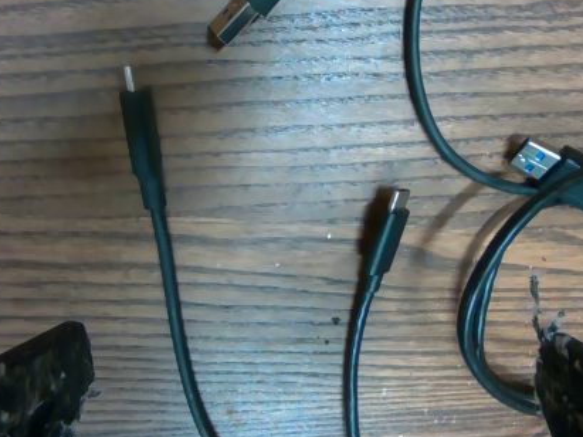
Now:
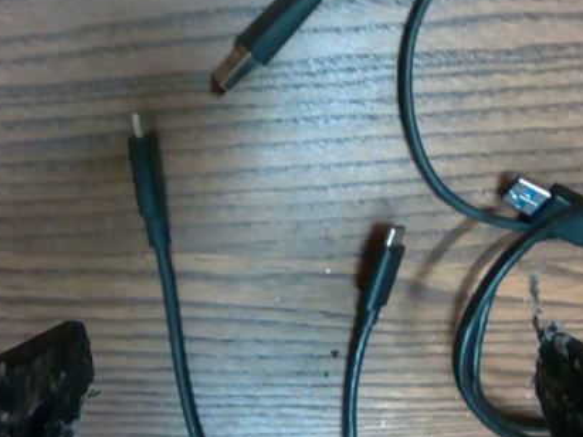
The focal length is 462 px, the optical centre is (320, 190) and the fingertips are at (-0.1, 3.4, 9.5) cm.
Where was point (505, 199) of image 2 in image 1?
[513, 163]
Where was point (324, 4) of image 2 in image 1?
out of view
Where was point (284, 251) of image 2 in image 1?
[284, 215]
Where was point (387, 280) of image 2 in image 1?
[390, 248]
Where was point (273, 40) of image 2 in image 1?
out of view
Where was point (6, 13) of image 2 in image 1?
out of view
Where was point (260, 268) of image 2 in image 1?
[259, 233]
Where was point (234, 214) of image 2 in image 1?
[232, 176]
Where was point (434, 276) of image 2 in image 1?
[438, 242]
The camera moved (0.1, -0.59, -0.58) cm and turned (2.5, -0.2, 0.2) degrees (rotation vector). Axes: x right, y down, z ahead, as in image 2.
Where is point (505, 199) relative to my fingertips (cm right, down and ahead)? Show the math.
Match in image 1: (513, 163)
Lens distortion: small
With the camera's turn undone = (513, 163) rotated by (-2.5, 0.2, -0.2) degrees = (515, 182)
Disparity in y = 182 − 199 = -17 px
Pixels from centre = 182 − 190 = -8 px
Depth = (focal length × move down − pixels from centre × move ahead) ÷ disparity = (462 × (-0.59) − (-8) × (-0.58)) ÷ (-17) = (-272.58 − 4.64) ÷ (-17) = -277.22 ÷ (-17) = 16.3 cm
Right of the camera = (x − centre x) × depth ÷ focal length = (505 − 320) × 16.3 ÷ 462 = 6.5 cm
Down from the camera = (y − centre y) × depth ÷ focal length = (199 − 190) × 16.3 ÷ 462 = 0.3 cm
Offset = (right, down, depth) − fingertips = (6.5, 0.3, 16.3) − (-0.1, 3.4, 9.5) = (6.6, -3.1, 6.8) cm
Between the fingers? no
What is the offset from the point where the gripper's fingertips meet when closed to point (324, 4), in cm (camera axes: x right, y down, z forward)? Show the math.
Match in image 1: out of view, so can't triangulate
Depth ≈ 14.4 cm
Right of the camera = (x − centre x) × depth ÷ focal length = (324 − 320) × 14.4 ÷ 462 = 0.1 cm
Down from the camera = (y − centre y) × depth ÷ focal length = (4 − 190) × 14.4 ÷ 462 = -5.8 cm
Offset = (right, down, depth) − fingertips = (0.1, -5.8, 14.4) − (-0.1, 3.4, 9.5) = (0.2, -9.2, 4.9) cm
Between the fingers? no
